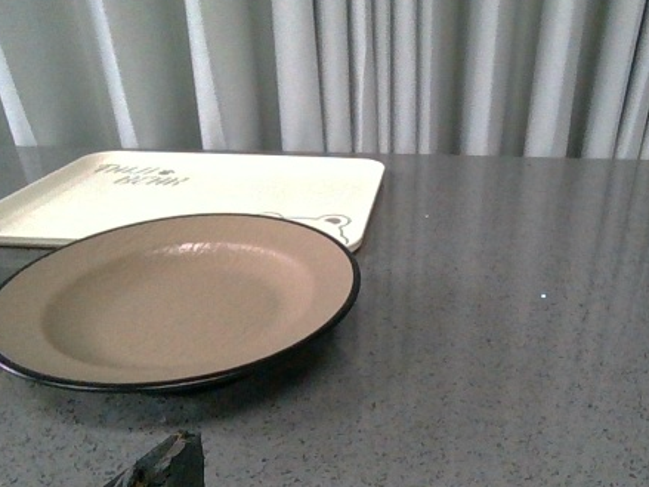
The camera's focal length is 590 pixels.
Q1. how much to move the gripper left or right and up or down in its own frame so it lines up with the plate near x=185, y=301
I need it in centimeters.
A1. 14.5 centimeters left / 12.5 centimeters down

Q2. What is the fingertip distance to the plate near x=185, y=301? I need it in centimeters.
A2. 34.2 centimeters

